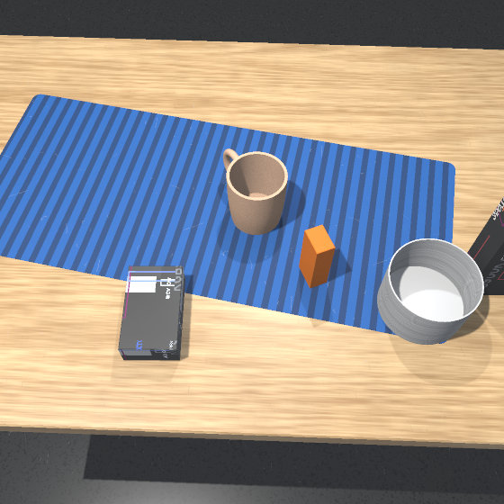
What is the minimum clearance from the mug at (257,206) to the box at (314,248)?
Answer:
6.4cm
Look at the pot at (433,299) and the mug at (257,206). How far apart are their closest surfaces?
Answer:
16.2cm
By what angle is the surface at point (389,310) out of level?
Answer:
89 degrees
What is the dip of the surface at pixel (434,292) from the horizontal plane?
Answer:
0 degrees
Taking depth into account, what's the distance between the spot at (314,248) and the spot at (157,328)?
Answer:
21.5cm
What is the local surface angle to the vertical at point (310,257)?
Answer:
0 degrees
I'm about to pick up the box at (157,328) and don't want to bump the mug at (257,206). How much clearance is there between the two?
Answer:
10.5cm
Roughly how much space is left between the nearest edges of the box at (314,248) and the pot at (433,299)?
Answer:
6.9cm
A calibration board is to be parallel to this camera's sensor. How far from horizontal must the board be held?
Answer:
31 degrees
